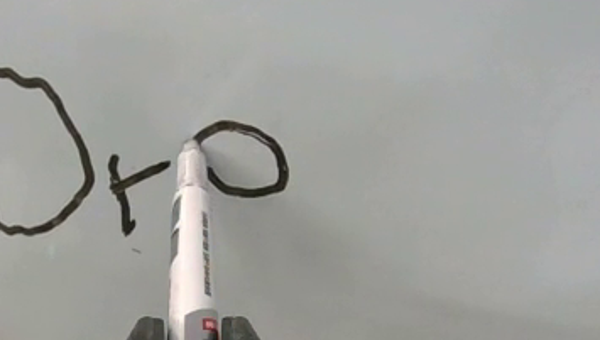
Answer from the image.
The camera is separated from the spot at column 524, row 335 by 9.6 in.
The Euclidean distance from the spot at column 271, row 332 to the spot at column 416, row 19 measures 4.3 in.
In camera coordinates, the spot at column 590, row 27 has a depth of 7.9 in.
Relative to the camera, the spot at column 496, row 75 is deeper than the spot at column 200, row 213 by 1.2 in.
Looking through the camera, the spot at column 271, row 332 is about 9.6 in away.
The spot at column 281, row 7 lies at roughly 7.8 in from the camera.
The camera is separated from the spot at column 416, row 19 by 7.8 in.
